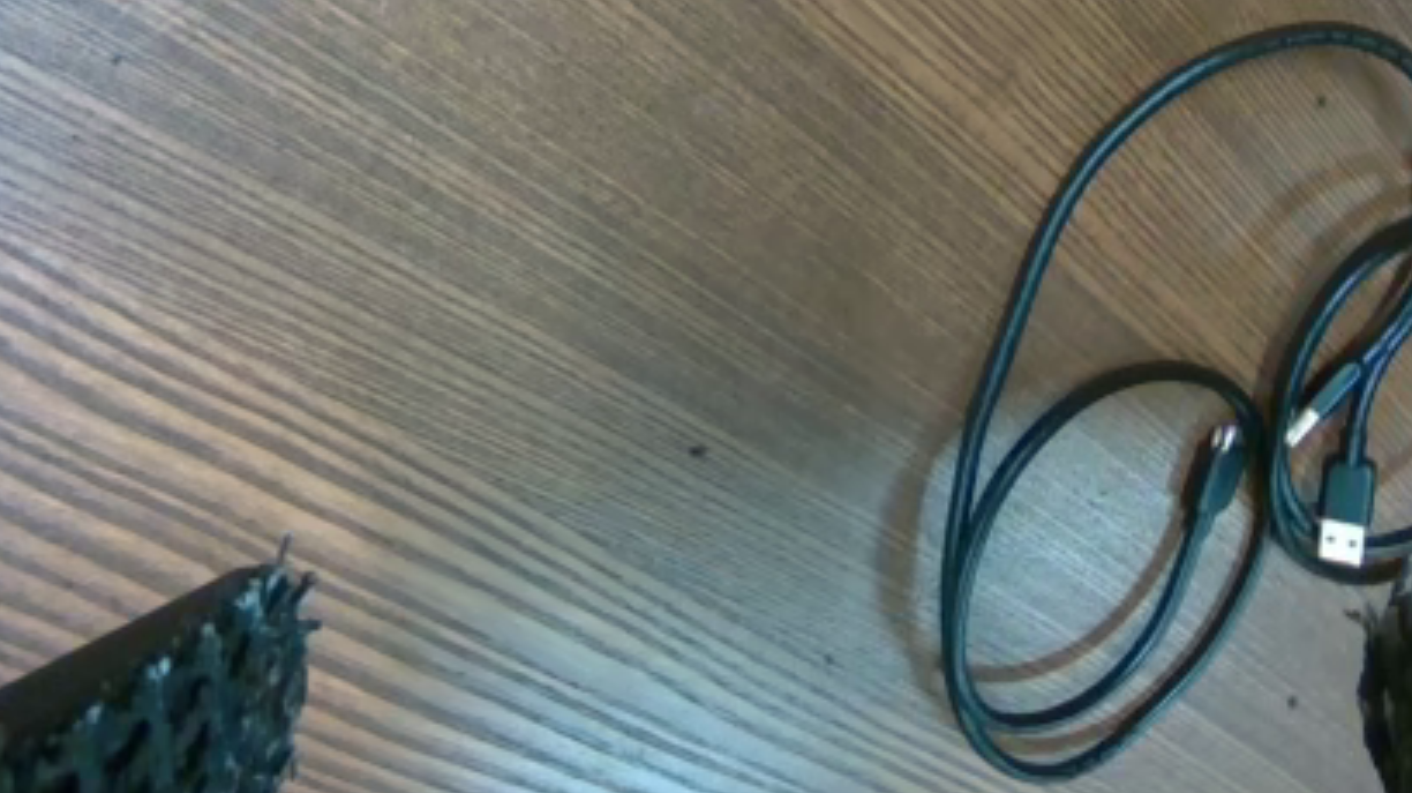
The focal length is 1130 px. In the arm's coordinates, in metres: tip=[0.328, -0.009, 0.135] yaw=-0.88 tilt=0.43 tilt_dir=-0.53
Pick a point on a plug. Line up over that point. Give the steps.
Plug: at (1351, 479)
Going straight down, the gripper lands at: (553, 191)
Gap right in the image: about 0.232 m
Gap up in the image: about -0.113 m
Image right, in the arm's axes = (cos(yaw), sin(yaw)) = (cos(-0.88), sin(-0.88)) = (0.637, -0.771)
Image up, in the arm's axes = (-sin(yaw), cos(yaw)) = (0.771, 0.637)
Move = gap right * image right + gap up * image up = 0.232 * (0.637, -0.771) + (-0.113) * (0.771, 0.637) = (0.061, -0.251) m
New position = tip + move = (0.328, -0.009) + (0.061, -0.251) = (0.389, -0.260) m
Distance to move = sqrt(0.061^2 + (-0.251)^2) = 0.258 m
Already lined up (within 0.02 m)? 0.258 >= 0.02, so no
